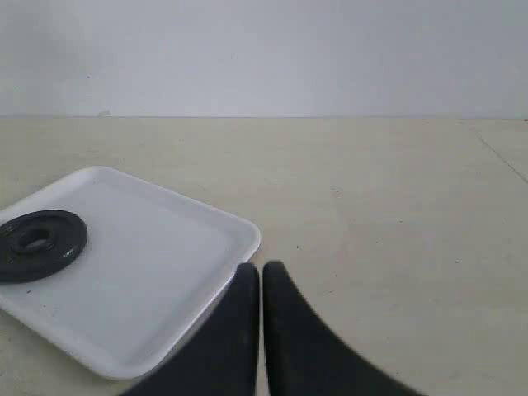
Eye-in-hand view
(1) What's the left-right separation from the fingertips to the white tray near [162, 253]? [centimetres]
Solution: left by 9.3
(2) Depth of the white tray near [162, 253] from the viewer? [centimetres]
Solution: 38.9
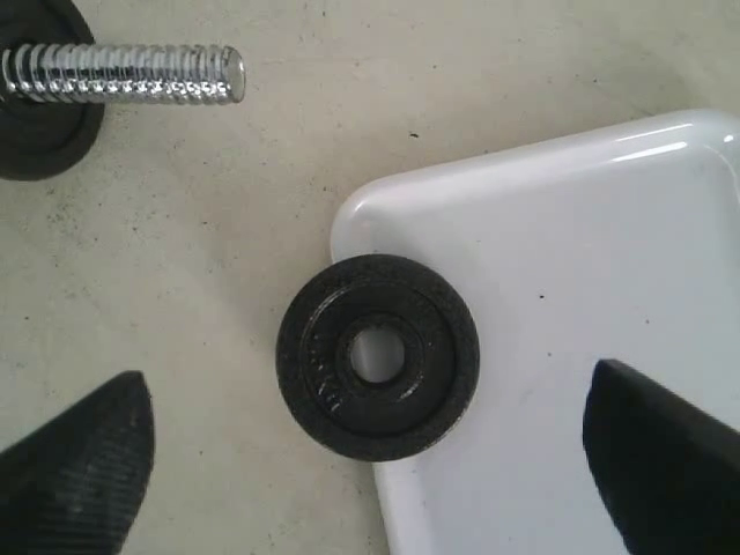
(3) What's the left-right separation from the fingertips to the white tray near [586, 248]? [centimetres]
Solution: right by 10.3
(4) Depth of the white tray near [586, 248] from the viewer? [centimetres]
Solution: 26.4
